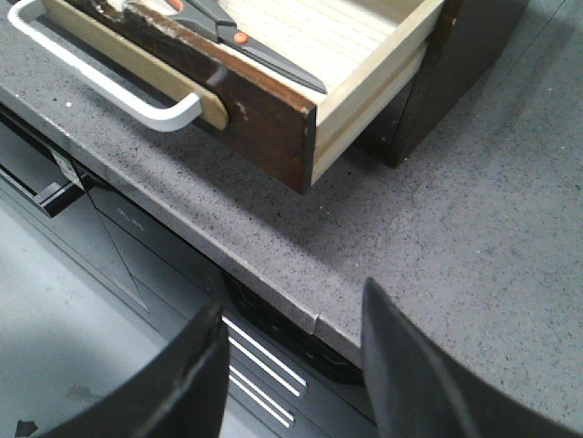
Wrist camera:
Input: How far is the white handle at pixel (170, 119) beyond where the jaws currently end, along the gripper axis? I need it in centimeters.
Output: 17.0 centimeters
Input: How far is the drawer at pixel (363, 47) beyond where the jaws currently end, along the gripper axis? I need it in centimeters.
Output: 27.0 centimeters
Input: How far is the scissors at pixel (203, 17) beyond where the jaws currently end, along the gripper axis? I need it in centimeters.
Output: 28.1 centimeters
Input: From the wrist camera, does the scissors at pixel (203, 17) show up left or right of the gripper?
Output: left
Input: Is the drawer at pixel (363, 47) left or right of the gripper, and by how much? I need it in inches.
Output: right 2.0 inches
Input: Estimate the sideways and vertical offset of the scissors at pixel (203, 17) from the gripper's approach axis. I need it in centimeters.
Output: left 7.1 centimeters and up 8.6 centimeters
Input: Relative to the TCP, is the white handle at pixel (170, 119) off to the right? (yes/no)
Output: no
